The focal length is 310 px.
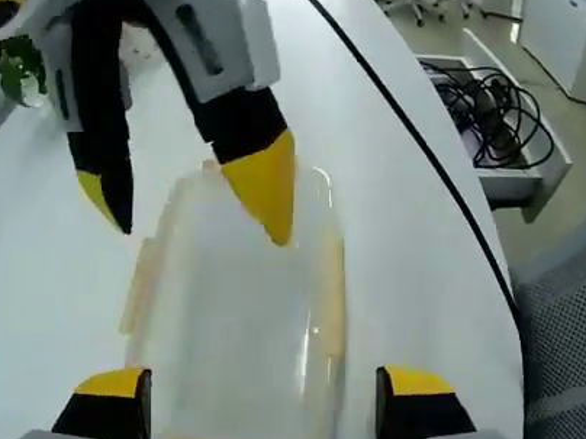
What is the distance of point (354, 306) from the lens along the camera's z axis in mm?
208

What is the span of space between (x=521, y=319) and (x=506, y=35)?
316.6 centimetres

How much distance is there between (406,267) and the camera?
8.52 inches

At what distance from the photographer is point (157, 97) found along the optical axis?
427 millimetres

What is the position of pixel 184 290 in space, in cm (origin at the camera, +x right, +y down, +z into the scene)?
(-8.8, 5.8, 23.7)

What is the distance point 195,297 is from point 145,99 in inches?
14.43

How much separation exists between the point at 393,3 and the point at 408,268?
8.367 ft

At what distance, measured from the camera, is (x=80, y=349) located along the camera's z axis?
0.219 meters

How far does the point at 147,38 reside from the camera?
0.468 metres

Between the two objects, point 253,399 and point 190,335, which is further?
point 190,335

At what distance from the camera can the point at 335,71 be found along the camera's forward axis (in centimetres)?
37.4

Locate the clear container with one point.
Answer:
[237,326]

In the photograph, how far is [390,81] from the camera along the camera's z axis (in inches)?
13.64

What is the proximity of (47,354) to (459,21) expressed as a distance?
3.237 metres

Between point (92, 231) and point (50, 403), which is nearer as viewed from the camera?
point (50, 403)

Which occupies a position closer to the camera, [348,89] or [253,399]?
[253,399]

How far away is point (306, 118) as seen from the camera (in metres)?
0.327

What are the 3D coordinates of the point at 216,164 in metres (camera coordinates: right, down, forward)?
(-0.079, -0.057, 0.310)
